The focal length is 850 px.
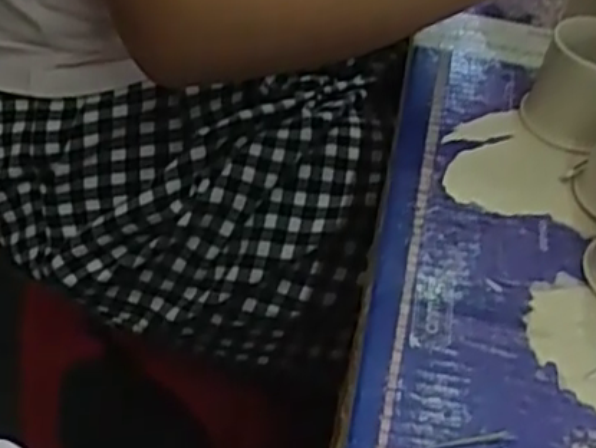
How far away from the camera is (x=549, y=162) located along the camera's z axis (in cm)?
43.6

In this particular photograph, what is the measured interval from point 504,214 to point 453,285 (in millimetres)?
59

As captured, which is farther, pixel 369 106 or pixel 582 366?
pixel 369 106

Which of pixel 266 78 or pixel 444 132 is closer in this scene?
pixel 444 132

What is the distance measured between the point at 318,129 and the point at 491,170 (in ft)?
0.55

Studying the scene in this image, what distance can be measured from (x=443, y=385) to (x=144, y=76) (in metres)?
0.31

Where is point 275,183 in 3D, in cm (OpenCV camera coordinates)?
(-1.5, -2.6, 54.8)

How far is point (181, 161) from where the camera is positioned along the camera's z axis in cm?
53.1

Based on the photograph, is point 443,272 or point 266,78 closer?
point 443,272

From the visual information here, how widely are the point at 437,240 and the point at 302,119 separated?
0.665ft

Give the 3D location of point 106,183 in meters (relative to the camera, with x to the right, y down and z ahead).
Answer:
(-0.125, -0.027, 0.561)

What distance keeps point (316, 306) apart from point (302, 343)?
0.159ft

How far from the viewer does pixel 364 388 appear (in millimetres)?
322

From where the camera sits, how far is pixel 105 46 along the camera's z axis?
1.798ft

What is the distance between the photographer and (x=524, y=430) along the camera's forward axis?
1.040 ft

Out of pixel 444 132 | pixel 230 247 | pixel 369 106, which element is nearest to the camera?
pixel 444 132

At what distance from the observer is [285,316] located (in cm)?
57.0

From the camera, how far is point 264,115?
1.832ft

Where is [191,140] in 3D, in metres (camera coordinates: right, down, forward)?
(-0.067, -0.053, 0.538)

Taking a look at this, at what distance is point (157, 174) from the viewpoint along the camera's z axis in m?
0.54

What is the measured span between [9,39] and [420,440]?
15.43 inches

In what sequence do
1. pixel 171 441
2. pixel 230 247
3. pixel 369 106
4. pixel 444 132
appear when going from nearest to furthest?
pixel 444 132 → pixel 230 247 → pixel 369 106 → pixel 171 441

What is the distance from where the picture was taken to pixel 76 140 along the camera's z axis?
1.791ft
